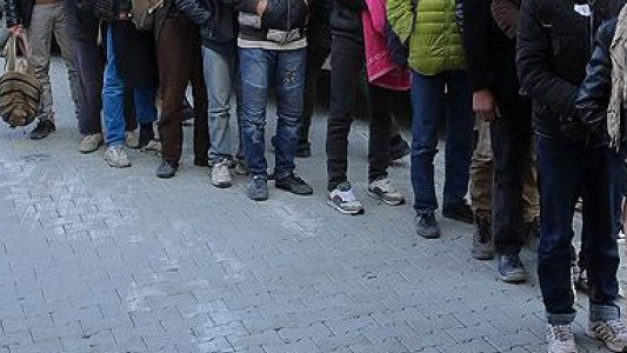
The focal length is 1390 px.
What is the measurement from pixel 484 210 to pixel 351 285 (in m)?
0.81

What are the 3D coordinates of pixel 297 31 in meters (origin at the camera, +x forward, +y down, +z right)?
(7.72, -0.80, -0.09)

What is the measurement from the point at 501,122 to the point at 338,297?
1055 mm

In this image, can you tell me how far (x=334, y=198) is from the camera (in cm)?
755

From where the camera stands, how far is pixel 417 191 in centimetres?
710

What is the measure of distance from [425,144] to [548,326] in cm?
177

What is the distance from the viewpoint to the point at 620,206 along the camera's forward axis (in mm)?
5674

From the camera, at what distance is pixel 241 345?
18.6ft

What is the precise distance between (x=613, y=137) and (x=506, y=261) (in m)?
1.50

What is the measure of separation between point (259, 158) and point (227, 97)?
47 centimetres

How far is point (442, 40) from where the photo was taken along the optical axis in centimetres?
685

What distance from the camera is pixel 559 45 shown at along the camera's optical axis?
17.5 feet

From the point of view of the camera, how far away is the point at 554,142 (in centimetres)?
529

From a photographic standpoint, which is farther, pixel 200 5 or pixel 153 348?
pixel 200 5

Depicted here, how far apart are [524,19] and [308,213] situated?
242 centimetres

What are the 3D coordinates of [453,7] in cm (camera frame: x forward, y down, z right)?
(683, -83, 69)

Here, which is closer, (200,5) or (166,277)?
(166,277)

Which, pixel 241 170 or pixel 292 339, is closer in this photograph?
pixel 292 339

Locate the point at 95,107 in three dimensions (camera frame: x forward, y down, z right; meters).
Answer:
(9.13, -0.45, -1.39)

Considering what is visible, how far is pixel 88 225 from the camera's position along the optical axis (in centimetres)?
744

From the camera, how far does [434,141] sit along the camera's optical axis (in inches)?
278
